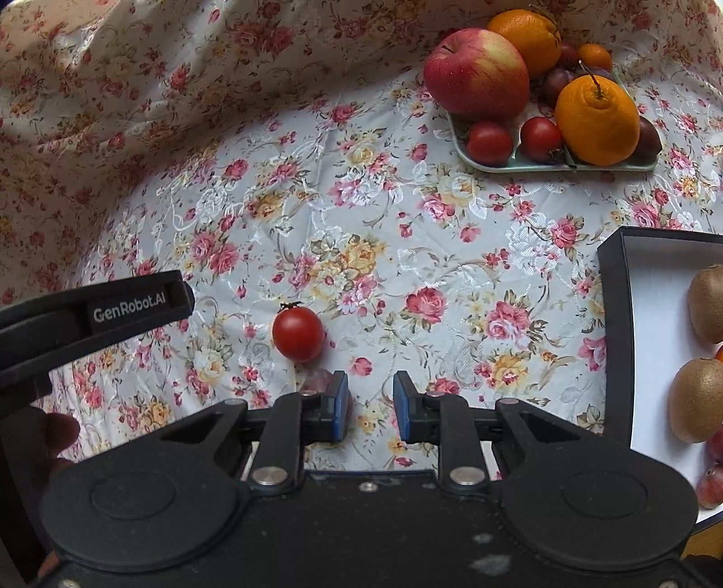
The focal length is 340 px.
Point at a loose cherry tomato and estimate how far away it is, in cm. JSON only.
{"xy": [297, 334], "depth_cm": 20.4}
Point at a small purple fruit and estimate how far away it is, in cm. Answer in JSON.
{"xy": [317, 380], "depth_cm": 19.8}
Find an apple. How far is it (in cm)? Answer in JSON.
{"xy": [477, 72], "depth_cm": 17.3}
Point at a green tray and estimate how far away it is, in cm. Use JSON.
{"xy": [510, 164], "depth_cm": 22.1}
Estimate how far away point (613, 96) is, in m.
0.15
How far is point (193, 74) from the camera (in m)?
0.23
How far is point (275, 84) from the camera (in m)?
0.28
